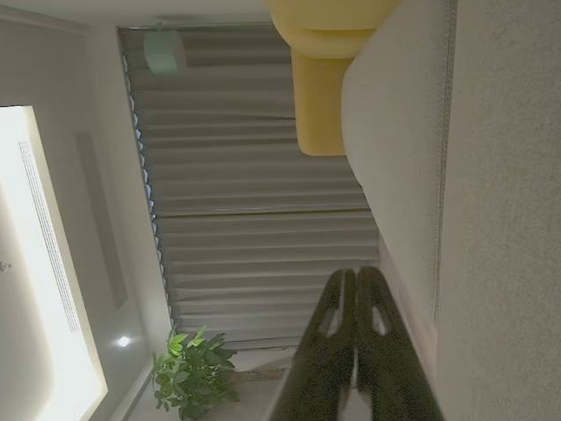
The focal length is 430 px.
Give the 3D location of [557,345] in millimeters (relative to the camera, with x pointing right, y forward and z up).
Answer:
(132, 182, -64)

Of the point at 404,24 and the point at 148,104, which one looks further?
the point at 148,104

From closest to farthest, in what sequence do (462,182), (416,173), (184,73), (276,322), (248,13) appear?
1. (462,182)
2. (416,173)
3. (248,13)
4. (184,73)
5. (276,322)

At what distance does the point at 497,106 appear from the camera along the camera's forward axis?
0.258 metres

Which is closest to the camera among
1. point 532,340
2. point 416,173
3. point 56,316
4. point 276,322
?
point 532,340

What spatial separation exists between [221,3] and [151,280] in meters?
2.575

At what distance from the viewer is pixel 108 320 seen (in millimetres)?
3831

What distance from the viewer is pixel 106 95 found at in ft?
12.642

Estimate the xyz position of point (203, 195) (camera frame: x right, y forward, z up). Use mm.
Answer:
(-671, 4041, 127)

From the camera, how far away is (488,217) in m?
0.268

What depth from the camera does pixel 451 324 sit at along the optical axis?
13.97 inches

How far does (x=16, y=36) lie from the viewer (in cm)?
301.0

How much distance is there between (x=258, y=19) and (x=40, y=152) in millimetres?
1810

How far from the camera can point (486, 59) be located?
27.7 cm

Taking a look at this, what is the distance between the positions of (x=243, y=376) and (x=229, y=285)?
904 mm

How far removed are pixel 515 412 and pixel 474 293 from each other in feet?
0.292

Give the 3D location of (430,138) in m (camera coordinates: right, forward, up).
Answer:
(0.206, 0.577, 0.100)

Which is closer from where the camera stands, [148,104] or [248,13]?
[248,13]

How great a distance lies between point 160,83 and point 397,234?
3.462 meters

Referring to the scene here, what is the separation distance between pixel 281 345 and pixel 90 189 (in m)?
2.246

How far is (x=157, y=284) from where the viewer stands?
14.043 ft

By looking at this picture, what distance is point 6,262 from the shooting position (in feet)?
9.949

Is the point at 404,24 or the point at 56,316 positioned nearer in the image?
the point at 404,24
